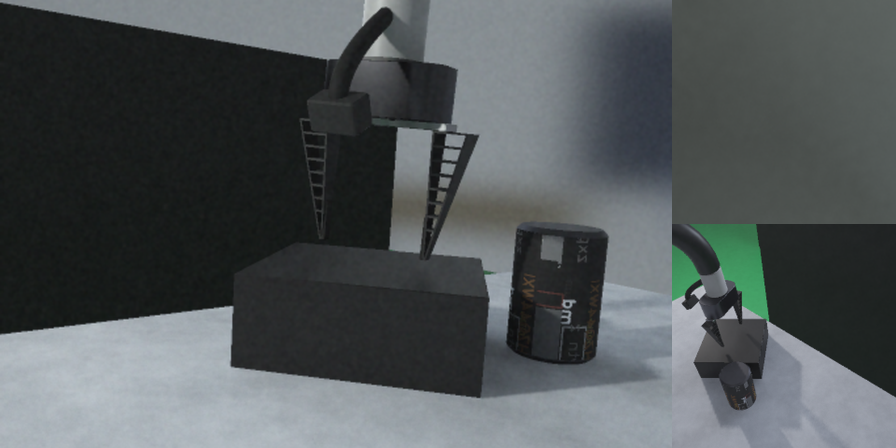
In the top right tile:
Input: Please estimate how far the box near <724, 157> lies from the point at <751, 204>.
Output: about 1.4 cm
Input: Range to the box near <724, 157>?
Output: about 11.6 cm
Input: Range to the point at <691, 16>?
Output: about 10.4 cm
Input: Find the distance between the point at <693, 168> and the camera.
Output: about 11.6 cm
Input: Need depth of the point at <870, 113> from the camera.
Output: about 11.9 cm
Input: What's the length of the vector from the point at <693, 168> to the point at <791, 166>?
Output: about 2.2 cm
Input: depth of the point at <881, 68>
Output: about 11.5 cm
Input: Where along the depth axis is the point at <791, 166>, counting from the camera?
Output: about 12.0 cm
